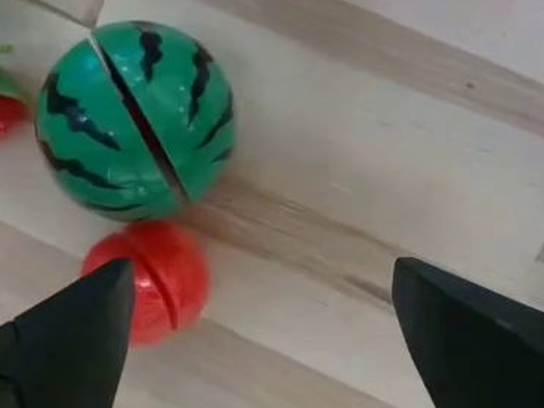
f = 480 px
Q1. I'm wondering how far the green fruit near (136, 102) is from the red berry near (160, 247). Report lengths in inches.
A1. Close to 2.0 inches.

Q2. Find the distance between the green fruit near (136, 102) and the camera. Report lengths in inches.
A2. The depth is 5.1 inches.

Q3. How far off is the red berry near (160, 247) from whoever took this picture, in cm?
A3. 15.8 centimeters, roughly.

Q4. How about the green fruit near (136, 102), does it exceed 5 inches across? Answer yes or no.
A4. No.

